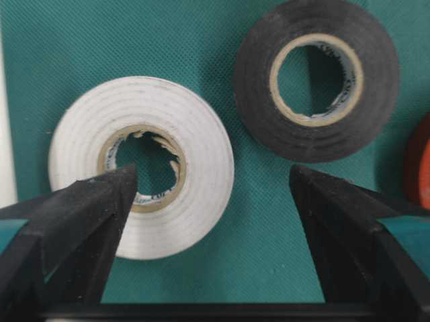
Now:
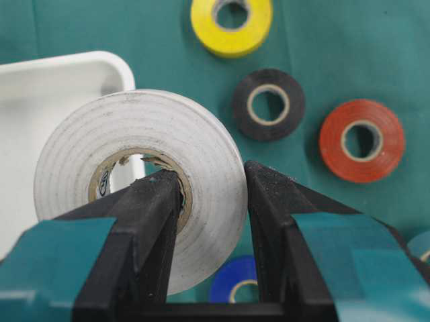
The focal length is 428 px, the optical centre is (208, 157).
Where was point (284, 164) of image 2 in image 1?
hidden
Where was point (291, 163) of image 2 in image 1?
hidden
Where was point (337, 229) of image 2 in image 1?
on the gripper
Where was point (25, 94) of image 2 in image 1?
out of view
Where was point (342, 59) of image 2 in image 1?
out of view
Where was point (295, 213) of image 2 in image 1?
on the gripper
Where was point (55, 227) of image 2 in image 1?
on the gripper
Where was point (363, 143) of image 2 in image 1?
out of view
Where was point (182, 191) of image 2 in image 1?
moved
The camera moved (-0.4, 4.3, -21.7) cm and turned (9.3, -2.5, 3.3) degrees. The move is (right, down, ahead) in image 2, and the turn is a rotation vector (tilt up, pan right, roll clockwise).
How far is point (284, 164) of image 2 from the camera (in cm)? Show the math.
In image 1: hidden, so can't triangulate
Estimated depth ≈ 41.0 cm
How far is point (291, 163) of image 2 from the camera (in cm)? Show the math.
In image 1: hidden, so can't triangulate
Estimated depth ≈ 41.0 cm
